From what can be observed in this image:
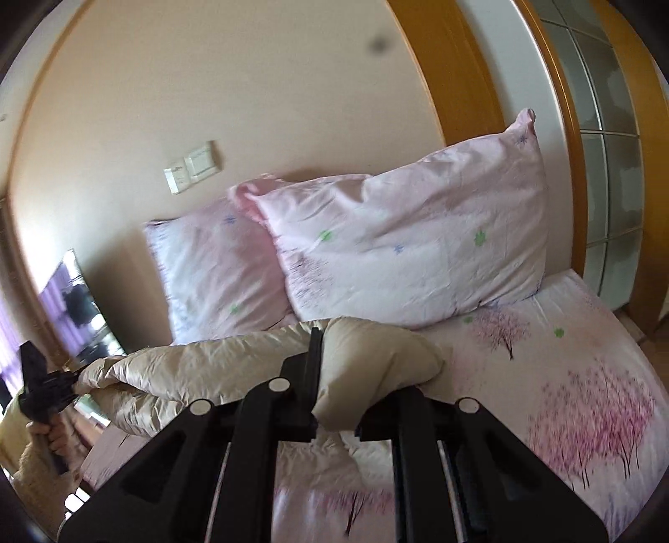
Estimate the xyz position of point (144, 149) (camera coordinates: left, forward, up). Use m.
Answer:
(0.559, 0.546, 0.376)

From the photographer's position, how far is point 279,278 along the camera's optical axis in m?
0.57

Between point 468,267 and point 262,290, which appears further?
point 262,290

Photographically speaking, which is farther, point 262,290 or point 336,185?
point 262,290

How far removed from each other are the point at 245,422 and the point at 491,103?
0.66m

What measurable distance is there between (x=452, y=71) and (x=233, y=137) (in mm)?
520

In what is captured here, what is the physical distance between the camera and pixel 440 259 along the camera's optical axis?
36.2 cm

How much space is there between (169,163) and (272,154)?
1.056 feet

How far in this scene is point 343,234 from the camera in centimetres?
38.8

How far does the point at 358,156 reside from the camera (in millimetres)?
502

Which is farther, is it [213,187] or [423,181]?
[213,187]

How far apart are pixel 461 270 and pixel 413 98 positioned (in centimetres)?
36.6

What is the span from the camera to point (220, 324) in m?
0.55

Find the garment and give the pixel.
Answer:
(201, 368)

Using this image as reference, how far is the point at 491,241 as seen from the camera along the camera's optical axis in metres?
0.33

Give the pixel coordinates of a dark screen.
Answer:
(80,305)

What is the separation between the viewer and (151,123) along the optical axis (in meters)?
0.51

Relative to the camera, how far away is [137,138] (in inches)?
20.85

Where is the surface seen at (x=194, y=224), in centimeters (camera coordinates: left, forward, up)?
(31.9, 53.3, 11.8)
